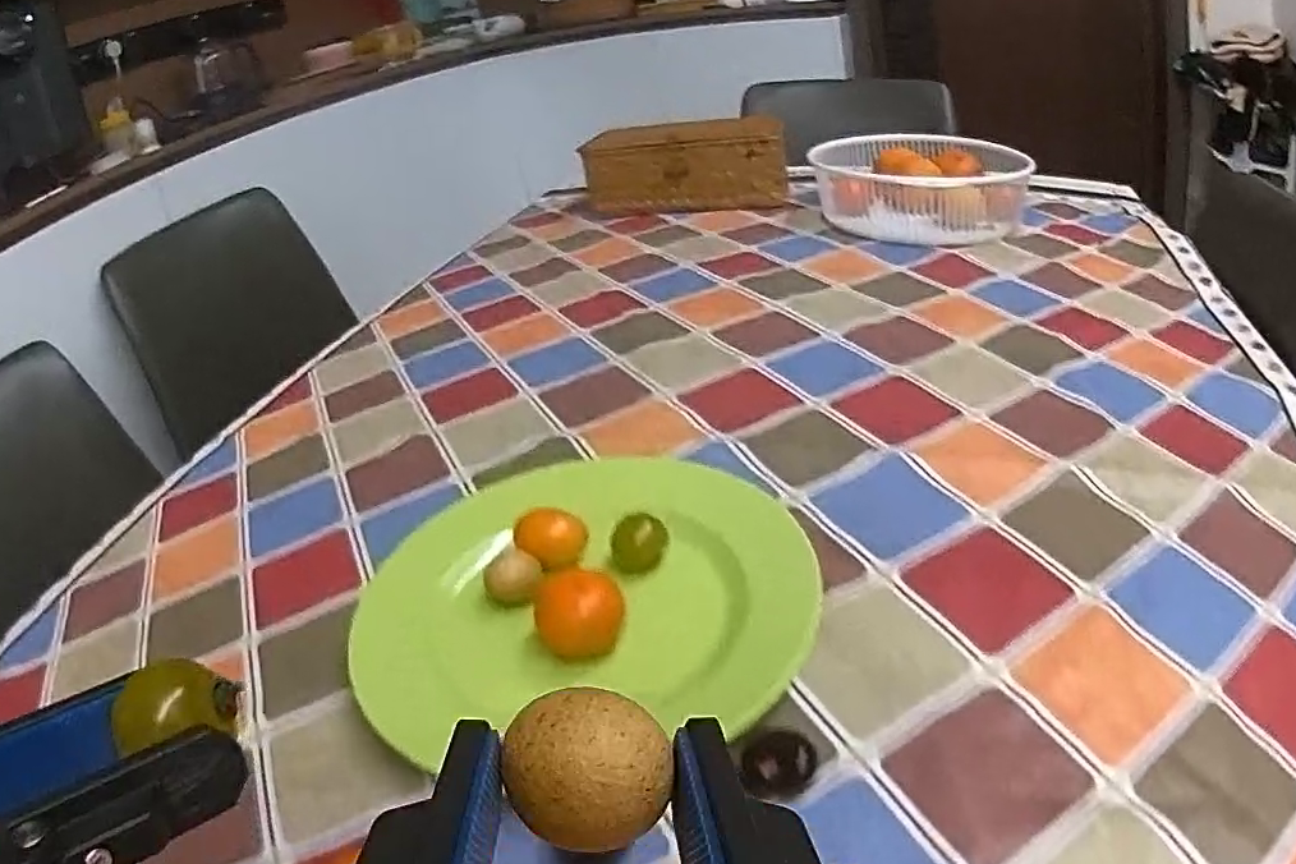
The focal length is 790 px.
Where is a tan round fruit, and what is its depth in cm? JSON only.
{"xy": [584, 753], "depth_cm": 10.8}
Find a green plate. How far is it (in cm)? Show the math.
Position in the image: (718, 626)
Edge pixels: (349, 636), (819, 575)
Apparent size = √((819 − 349)² + (636 − 575)²) = 474 px
Real size ≈ 21.6 cm
Depth = focal length × real size / apparent size = 790 × 21.6 / 474 = 36.0 cm
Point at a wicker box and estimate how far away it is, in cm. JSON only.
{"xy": [676, 164], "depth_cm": 87.5}
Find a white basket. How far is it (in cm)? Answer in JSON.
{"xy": [876, 205], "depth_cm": 71.7}
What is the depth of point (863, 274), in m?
0.658
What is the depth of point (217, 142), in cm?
107.9
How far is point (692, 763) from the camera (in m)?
0.107
